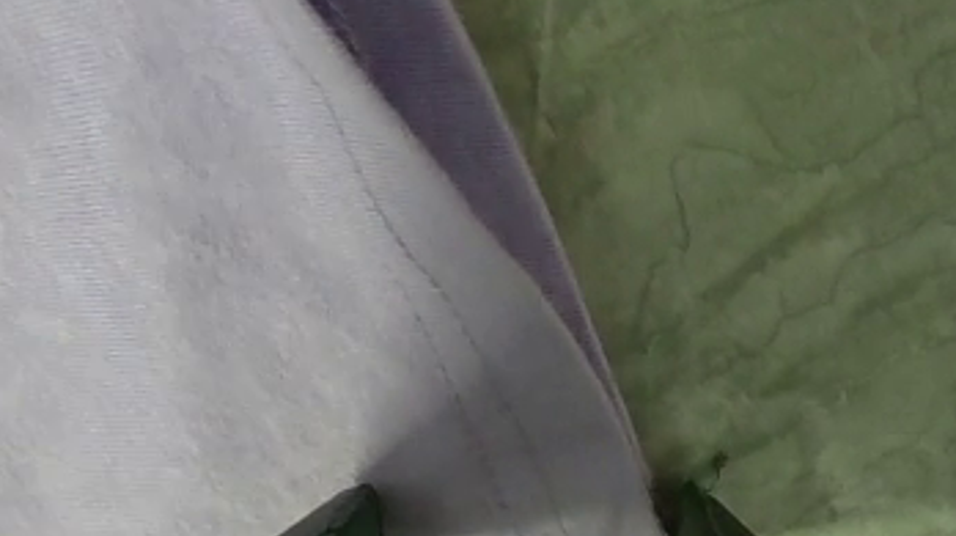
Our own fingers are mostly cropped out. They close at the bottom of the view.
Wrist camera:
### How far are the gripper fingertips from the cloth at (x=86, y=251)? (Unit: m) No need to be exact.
0.07

